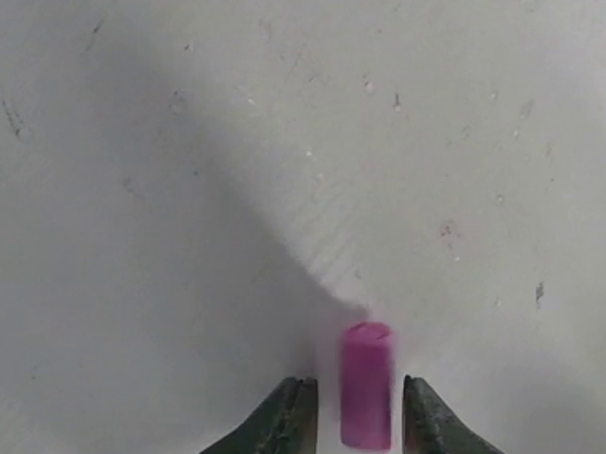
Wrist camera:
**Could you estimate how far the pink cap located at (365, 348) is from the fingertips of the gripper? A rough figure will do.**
About 1 cm from the pink cap located at (365, 348).

